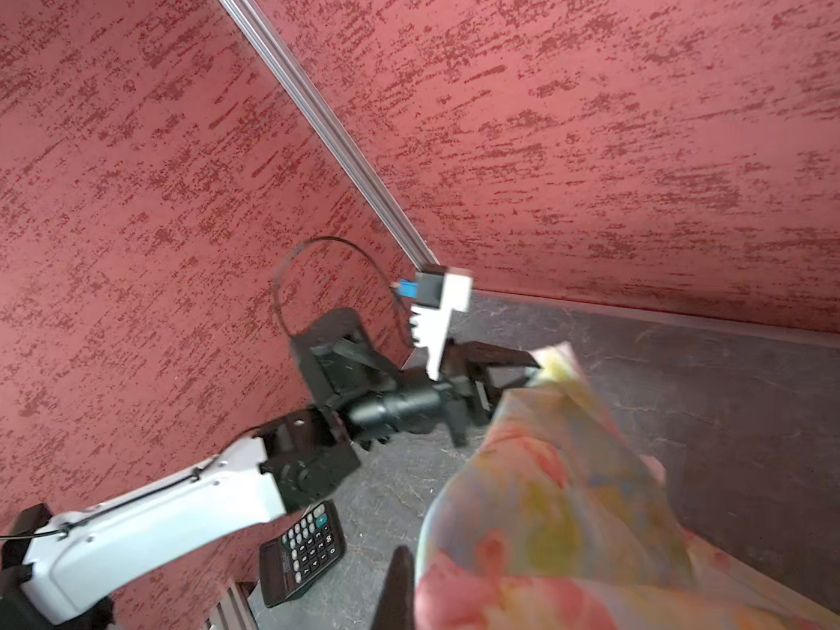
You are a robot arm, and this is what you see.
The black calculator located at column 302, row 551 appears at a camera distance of 70.3 cm.
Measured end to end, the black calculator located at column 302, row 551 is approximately 16.1 cm.
